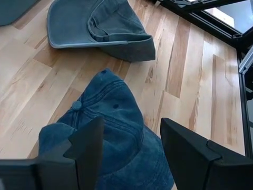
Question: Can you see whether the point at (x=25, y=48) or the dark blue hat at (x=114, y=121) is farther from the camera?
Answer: The point at (x=25, y=48).

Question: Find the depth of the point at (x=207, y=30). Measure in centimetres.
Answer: 56.9 centimetres.

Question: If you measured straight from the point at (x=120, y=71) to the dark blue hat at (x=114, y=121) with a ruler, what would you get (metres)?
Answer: 0.155 metres.

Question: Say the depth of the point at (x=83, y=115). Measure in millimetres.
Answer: 278 millimetres.

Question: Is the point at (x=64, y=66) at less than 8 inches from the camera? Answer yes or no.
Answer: No.

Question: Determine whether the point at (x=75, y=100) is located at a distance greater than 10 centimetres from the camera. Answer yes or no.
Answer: Yes.

